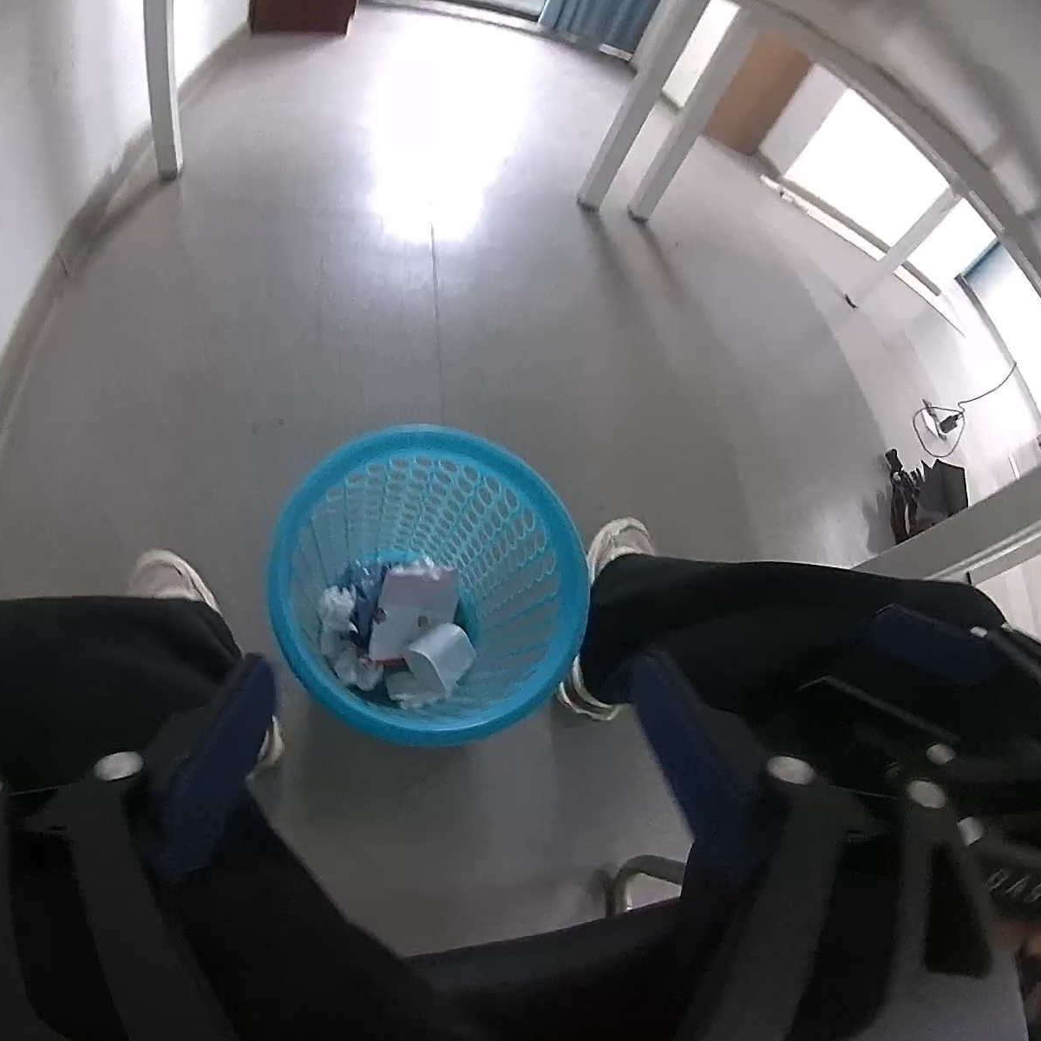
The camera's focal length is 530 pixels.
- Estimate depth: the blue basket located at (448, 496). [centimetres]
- Roughly 54.4 cm
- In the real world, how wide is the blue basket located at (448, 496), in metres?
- Roughly 0.265 m
